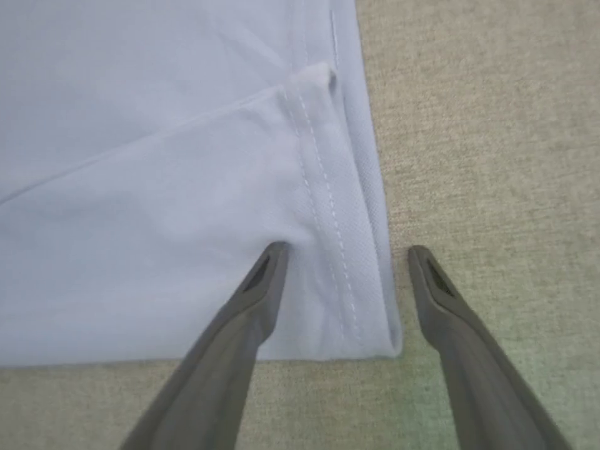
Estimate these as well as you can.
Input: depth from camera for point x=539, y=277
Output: 9.7cm
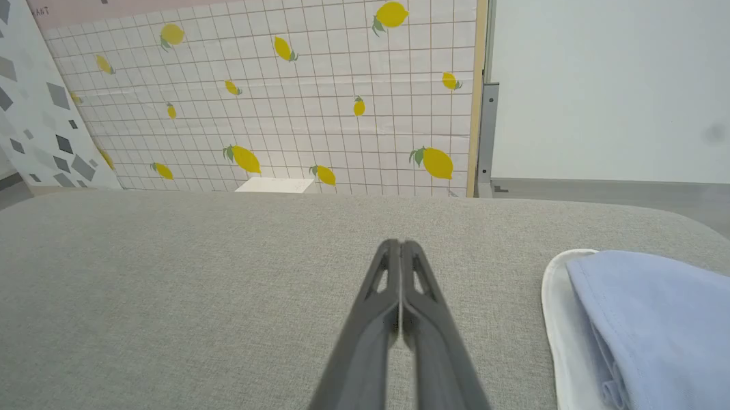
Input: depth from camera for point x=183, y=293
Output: 28.9cm
